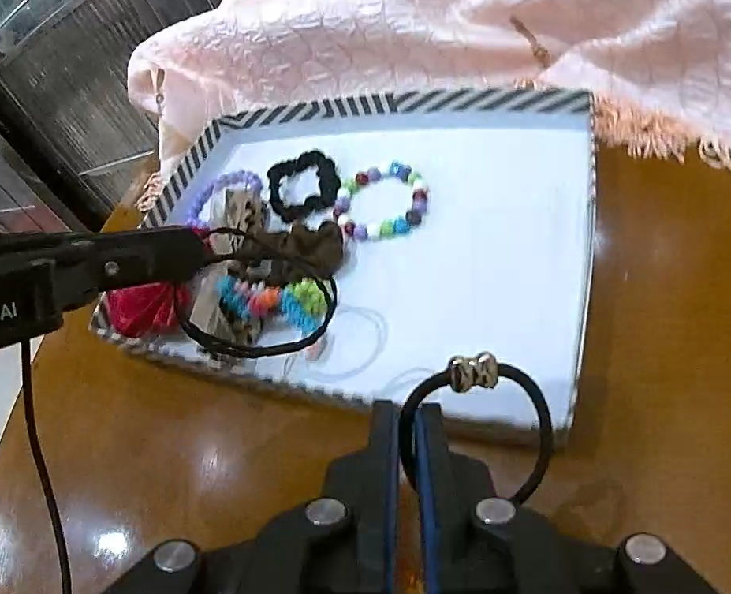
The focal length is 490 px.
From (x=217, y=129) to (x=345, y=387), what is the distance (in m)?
0.287

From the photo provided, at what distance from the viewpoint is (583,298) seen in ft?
0.753

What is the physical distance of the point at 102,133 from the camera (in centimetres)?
104.0

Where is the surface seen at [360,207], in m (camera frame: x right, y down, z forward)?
(-0.004, -0.063, 0.335)

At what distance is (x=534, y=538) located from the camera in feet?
0.230

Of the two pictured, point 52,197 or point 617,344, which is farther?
point 52,197

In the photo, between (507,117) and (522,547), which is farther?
(507,117)

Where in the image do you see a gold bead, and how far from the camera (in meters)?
(473,374), 0.127 meters

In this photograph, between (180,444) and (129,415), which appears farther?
(129,415)

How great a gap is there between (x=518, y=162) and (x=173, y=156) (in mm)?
318

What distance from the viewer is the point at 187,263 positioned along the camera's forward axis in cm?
16.9

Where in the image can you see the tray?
(576, 304)

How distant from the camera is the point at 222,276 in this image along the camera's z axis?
0.302 metres

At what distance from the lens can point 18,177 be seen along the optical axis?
1.115m

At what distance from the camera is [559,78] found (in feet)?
1.082

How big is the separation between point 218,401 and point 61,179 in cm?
131.8

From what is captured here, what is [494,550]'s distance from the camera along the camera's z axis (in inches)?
2.86

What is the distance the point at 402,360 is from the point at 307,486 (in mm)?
86

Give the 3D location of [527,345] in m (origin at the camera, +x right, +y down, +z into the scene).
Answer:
(0.083, 0.025, 0.239)
